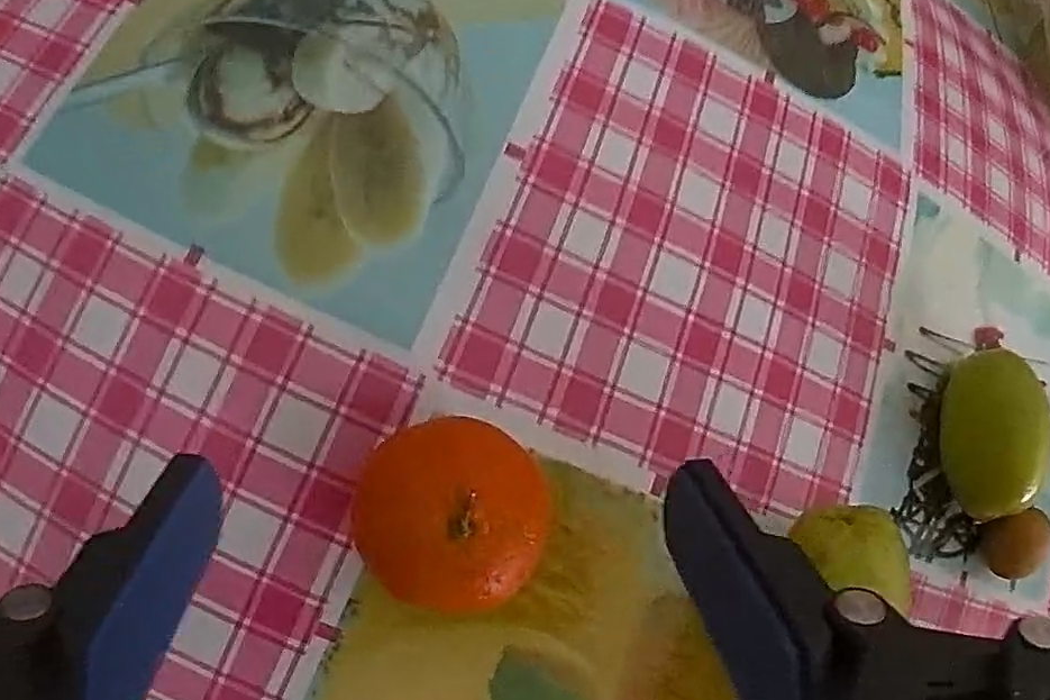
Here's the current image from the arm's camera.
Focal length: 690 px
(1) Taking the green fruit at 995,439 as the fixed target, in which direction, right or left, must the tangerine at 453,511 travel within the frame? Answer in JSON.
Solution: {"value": "right"}
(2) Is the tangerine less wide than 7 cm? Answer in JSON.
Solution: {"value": true}
